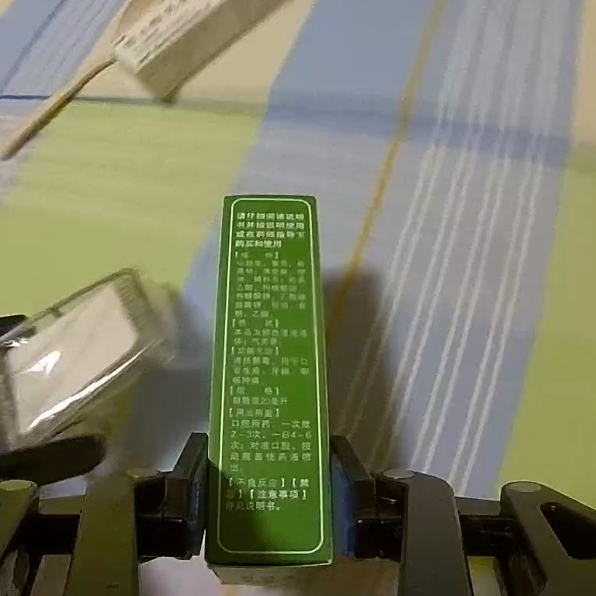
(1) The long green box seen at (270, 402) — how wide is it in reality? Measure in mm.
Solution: roughly 26 millimeters
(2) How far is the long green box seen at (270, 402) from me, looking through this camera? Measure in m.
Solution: I'd estimate 0.128 meters.
